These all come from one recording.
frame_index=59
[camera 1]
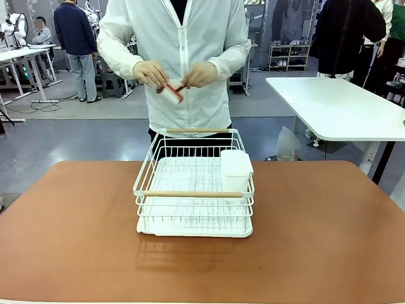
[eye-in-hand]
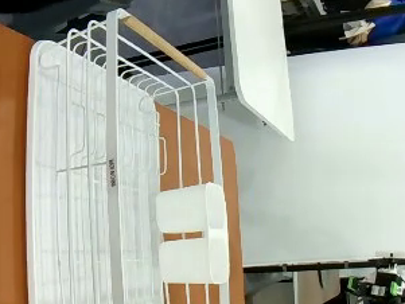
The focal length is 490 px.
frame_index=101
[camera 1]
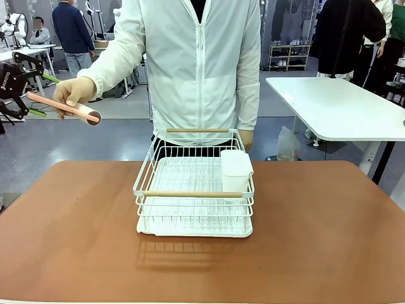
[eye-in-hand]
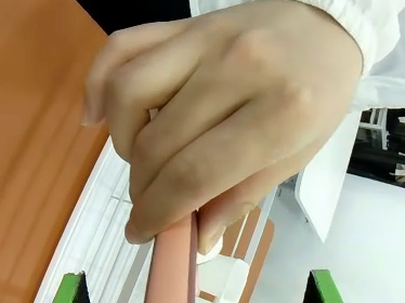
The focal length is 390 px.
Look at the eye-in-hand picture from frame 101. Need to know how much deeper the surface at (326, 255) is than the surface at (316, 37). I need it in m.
About 1.47 metres

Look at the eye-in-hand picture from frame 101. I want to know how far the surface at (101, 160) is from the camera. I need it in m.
About 0.52 metres

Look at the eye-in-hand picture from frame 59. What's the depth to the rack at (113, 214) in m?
About 0.51 metres

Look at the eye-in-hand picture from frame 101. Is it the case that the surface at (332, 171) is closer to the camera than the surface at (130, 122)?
No

